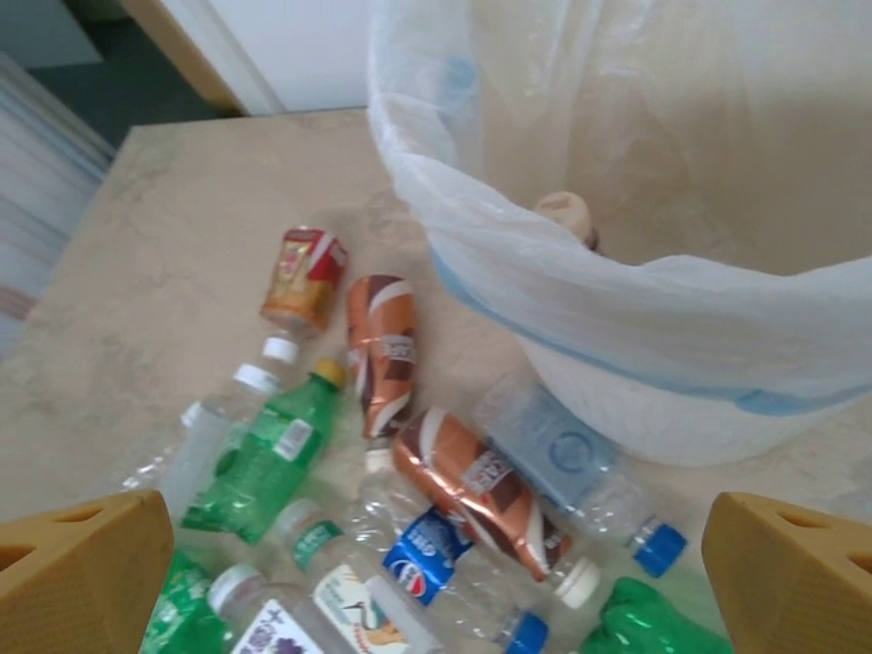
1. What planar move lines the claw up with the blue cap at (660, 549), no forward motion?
5.4 in right and 7.8 in down.
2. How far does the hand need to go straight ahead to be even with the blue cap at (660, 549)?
Something like 6.4 in.
